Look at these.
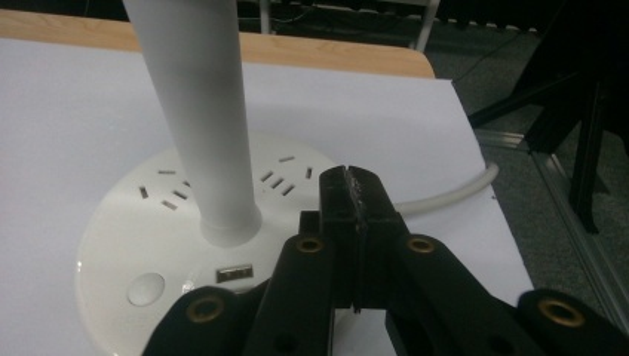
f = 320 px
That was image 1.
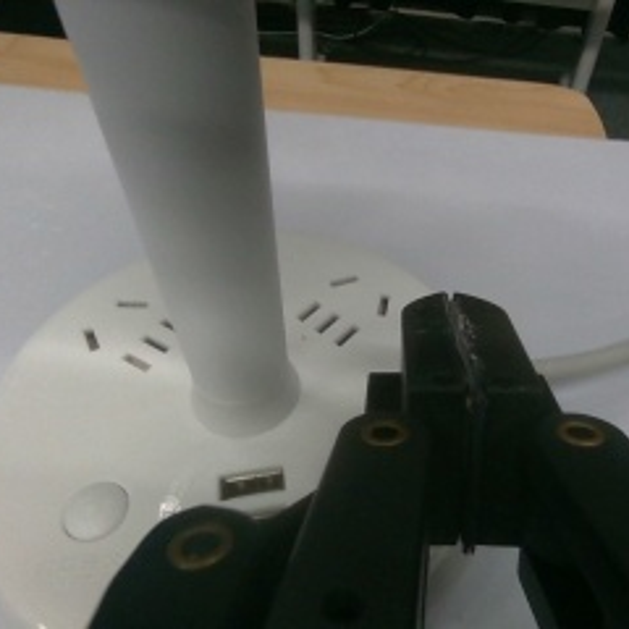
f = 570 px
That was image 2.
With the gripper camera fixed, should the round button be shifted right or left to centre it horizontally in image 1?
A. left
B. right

B

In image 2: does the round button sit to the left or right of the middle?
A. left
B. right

A

